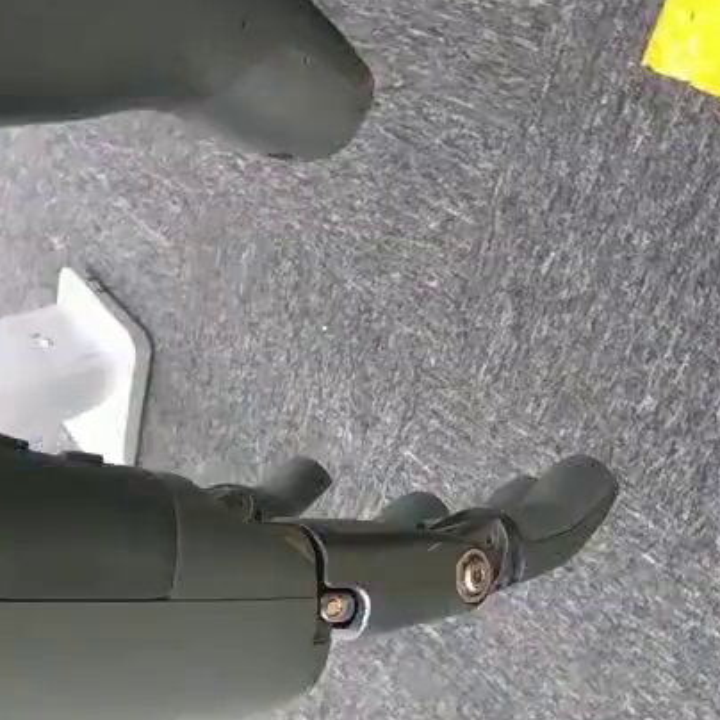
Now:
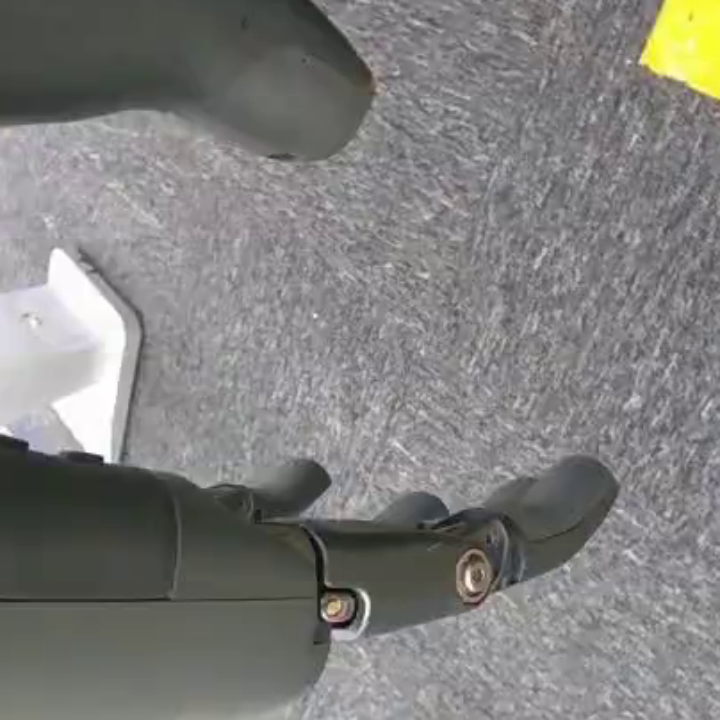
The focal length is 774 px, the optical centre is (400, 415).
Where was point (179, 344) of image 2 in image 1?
[188, 361]
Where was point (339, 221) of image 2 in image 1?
[345, 233]
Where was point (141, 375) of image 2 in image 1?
[151, 392]
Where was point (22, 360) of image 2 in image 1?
[33, 381]
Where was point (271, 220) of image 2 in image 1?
[278, 233]
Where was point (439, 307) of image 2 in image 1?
[448, 315]
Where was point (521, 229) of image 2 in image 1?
[528, 234]
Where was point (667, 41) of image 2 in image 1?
[669, 42]
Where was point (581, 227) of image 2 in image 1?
[589, 230]
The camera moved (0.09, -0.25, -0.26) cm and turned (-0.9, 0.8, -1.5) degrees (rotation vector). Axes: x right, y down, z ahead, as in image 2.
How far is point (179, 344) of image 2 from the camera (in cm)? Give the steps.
In image 1: (188, 361)
Lens distortion: small
Corrected for the turn = (188, 361) rotated by (0.9, -0.8, 1.5) degrees = (178, 343)
Parallax in x = 178 - 179 = -1 px, too small to triangulate
Depth by eye ≈ 111.7 cm
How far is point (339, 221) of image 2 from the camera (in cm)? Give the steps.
In image 1: (345, 233)
Lens distortion: small
Corrected for the turn = (345, 233) rotated by (0.9, -0.8, 1.5) degrees = (339, 218)
Parallax in y = 218 - 221 = -3 px, too small to triangulate
Depth by eye ≈ 84.5 cm
